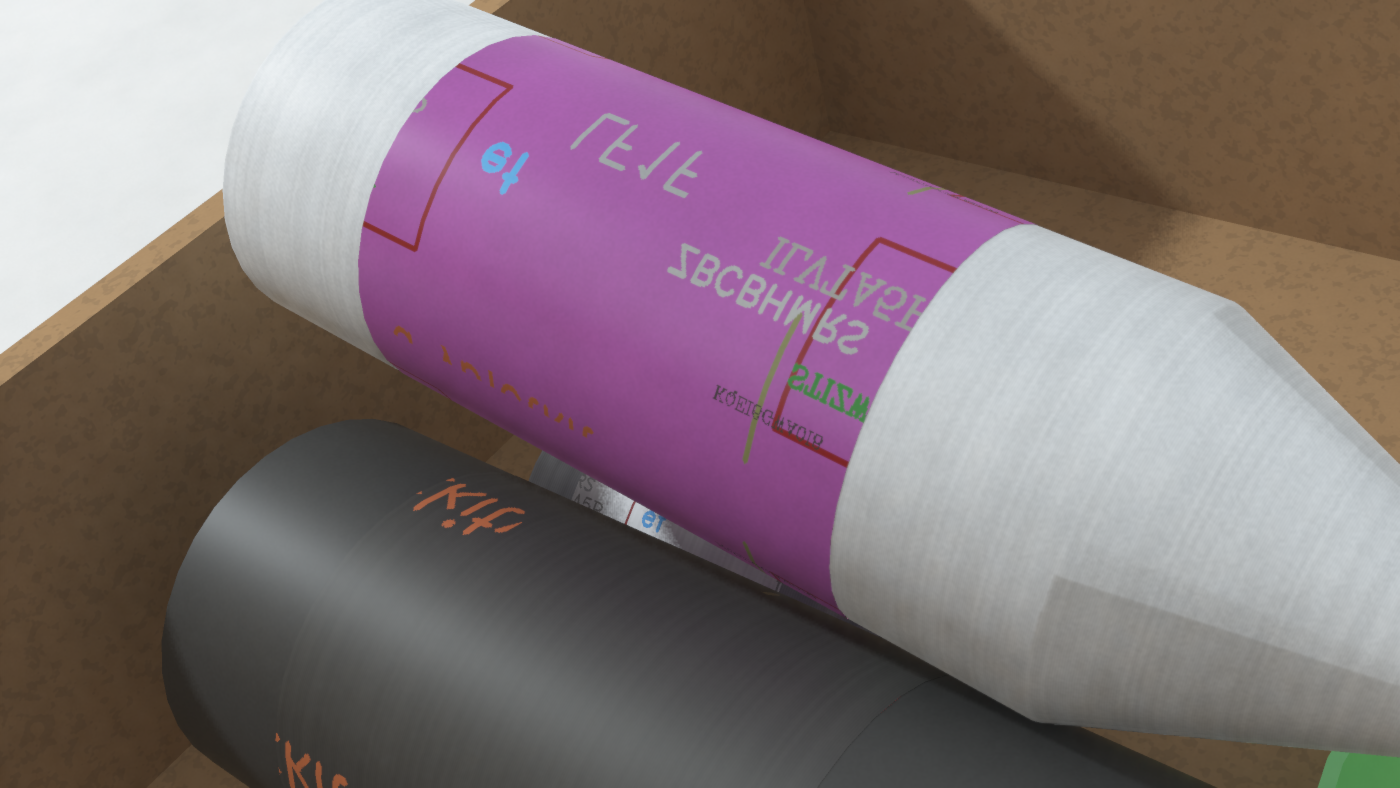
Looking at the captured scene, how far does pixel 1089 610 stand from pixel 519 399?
0.367ft

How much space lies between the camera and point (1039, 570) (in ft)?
0.773

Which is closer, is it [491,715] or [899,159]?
[491,715]

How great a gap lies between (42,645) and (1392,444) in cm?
32.9

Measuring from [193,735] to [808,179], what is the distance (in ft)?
0.607

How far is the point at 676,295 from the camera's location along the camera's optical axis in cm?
26.8

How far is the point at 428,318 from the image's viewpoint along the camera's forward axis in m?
0.300

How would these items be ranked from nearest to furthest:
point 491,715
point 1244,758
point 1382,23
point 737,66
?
point 491,715 → point 1244,758 → point 1382,23 → point 737,66

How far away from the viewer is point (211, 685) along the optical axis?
1.092 ft

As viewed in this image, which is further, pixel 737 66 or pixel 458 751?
pixel 737 66

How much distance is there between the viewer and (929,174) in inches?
20.84

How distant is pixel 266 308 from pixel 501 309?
13.0cm

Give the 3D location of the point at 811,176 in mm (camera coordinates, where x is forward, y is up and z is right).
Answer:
(275, 37, 19)

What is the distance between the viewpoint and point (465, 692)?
0.292 m

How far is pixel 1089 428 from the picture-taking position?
9.22 inches

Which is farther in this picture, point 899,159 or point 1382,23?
point 899,159

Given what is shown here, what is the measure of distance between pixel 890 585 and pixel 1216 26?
249 mm

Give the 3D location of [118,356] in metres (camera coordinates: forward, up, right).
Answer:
(0.368, 0.009, -0.133)

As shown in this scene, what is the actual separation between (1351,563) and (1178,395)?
34 millimetres

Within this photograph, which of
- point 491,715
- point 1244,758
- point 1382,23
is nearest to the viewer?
point 491,715

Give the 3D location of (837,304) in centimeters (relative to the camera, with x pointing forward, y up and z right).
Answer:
(25.6, 1.4, 2.2)

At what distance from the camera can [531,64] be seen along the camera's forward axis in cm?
30.6

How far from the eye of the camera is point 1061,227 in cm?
49.3
